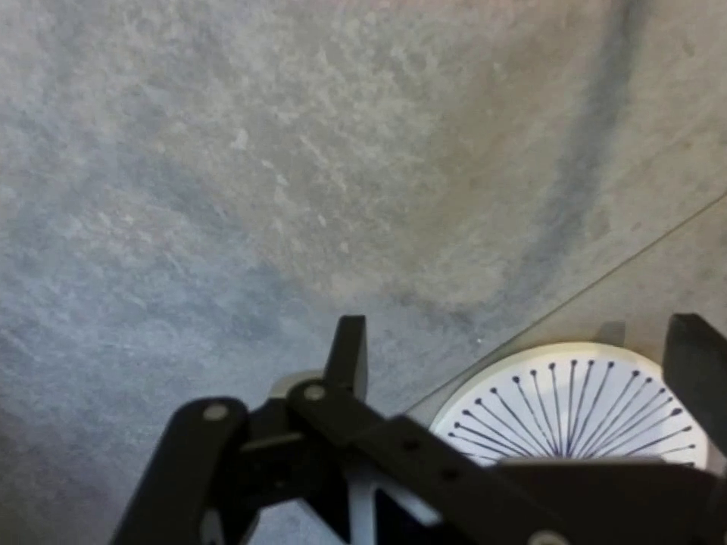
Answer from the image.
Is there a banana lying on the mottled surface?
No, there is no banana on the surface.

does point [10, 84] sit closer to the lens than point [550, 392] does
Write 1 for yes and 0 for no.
1

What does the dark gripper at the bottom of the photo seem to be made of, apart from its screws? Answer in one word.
Plastic

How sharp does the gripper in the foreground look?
The gripper looks somewhat soft and blurry.

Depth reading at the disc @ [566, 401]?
approximately 18 centimetres

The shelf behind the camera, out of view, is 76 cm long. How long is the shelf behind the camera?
The shelf behind the camera is 76 cm long.

